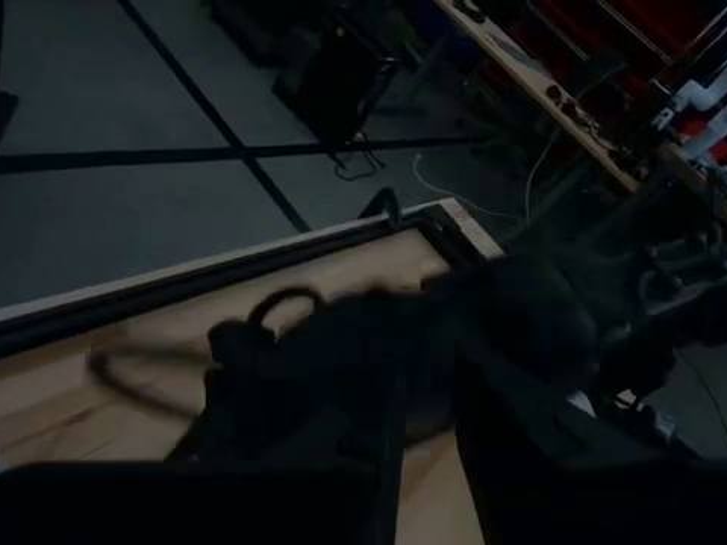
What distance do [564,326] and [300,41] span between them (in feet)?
9.577

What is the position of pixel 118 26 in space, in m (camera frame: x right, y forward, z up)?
(-1.164, 2.382, 1.172)

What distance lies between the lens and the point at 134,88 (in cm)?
213.2

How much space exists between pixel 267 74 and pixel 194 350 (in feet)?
8.948

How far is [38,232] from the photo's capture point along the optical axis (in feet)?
4.757

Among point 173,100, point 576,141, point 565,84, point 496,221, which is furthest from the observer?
point 565,84

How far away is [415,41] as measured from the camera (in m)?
3.905

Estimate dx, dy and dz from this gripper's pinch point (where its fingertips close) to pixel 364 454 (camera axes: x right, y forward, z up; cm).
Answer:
(-1.5, -5.1, -0.1)

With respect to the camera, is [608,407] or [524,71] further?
[524,71]

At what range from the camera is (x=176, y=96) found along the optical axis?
2253 millimetres

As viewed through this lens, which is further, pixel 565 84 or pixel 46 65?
pixel 565 84

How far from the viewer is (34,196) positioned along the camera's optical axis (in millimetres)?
1521

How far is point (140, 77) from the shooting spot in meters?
2.200

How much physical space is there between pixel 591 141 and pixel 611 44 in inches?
66.27

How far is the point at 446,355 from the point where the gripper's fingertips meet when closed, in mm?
100

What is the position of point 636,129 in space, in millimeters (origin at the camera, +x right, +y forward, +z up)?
(1594, 2782, 833)

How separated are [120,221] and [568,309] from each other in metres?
1.652

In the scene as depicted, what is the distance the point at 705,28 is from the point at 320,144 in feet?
9.753

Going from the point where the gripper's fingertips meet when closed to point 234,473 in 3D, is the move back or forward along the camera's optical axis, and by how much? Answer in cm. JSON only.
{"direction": "back", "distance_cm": 7.4}

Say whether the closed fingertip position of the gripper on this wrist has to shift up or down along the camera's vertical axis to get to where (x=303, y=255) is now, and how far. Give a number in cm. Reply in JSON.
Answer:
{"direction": "up", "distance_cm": 4.1}

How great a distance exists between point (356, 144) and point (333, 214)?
2.519 ft

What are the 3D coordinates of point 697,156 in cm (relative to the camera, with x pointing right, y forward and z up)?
(162.6, 230.4, 56.3)

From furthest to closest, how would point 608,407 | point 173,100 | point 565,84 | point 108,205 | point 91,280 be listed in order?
point 565,84 → point 173,100 → point 108,205 → point 91,280 → point 608,407

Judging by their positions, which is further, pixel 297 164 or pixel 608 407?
pixel 297 164

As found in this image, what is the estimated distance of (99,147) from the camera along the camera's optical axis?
1798 millimetres

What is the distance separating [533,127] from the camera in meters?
3.876

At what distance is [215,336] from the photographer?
322 mm
